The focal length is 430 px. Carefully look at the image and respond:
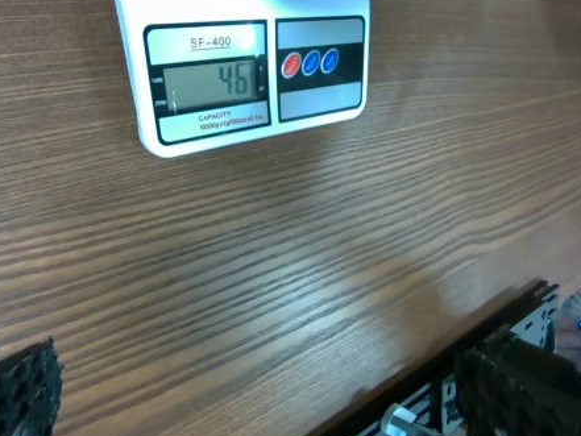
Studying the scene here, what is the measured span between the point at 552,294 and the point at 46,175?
0.54 metres

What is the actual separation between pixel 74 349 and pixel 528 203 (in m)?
0.46

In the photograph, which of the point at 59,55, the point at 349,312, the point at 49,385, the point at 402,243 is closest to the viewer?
the point at 49,385

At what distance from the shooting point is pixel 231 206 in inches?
10.01

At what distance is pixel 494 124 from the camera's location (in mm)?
407

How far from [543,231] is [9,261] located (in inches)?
20.94

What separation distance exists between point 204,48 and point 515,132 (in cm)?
34.9

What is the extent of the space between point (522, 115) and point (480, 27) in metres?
0.11

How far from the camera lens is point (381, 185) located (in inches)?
12.98

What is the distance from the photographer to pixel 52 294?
0.20m

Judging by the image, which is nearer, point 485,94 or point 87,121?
point 87,121

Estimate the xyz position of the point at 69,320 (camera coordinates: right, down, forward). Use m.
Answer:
(-0.112, 0.052, 0.210)

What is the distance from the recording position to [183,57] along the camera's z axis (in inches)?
7.84

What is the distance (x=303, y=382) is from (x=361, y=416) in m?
0.08

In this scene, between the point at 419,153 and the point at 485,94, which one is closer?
the point at 419,153

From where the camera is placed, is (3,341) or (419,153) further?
(419,153)

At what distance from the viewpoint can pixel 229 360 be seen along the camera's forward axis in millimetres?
275

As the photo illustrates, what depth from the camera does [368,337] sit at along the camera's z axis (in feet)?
1.17

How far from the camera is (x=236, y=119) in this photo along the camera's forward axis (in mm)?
227

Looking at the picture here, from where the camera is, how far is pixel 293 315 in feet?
0.99

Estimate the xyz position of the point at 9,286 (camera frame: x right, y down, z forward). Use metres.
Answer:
(-0.130, 0.032, 0.191)

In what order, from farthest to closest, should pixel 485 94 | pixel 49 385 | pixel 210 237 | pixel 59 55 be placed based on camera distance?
1. pixel 485 94
2. pixel 210 237
3. pixel 59 55
4. pixel 49 385

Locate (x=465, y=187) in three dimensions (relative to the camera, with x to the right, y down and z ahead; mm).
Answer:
(160, -28, 399)
